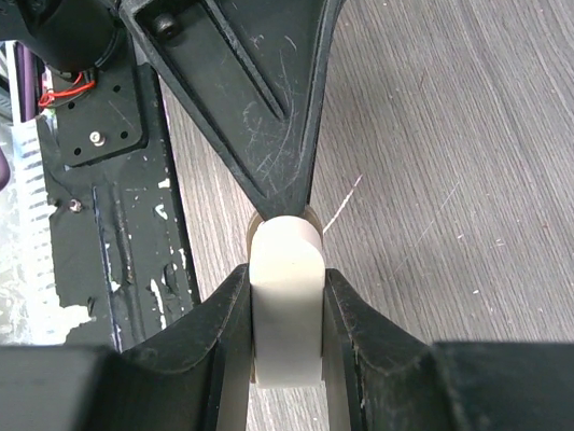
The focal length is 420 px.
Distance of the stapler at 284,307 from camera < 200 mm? Yes.
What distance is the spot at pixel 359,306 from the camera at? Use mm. Its depth is about 103 mm.
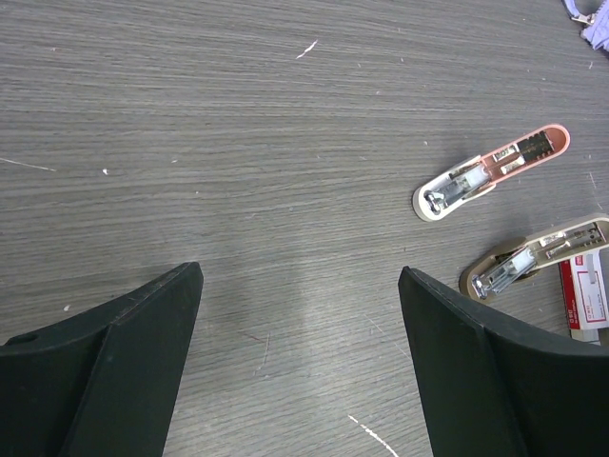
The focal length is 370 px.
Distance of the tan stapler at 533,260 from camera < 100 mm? No.
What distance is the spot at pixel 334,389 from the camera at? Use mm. Its depth is about 227 mm.
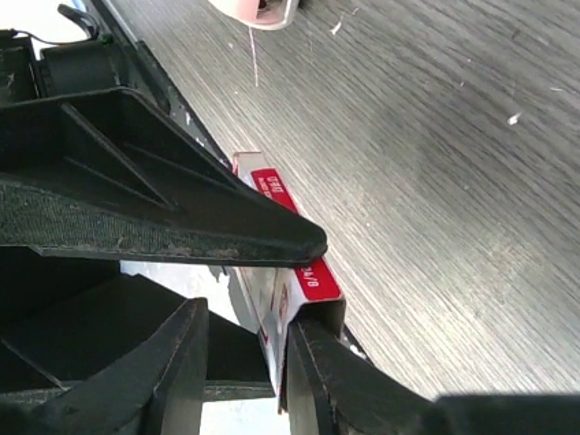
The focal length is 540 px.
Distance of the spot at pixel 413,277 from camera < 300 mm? Yes.
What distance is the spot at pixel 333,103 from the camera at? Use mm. Its depth is about 207 mm.
